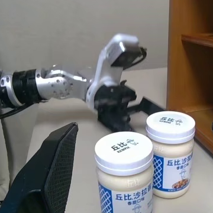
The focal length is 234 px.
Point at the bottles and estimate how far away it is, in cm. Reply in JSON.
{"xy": [170, 153], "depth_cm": 24.6}
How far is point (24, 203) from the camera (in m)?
0.064
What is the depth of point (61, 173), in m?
0.083
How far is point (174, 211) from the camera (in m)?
0.254
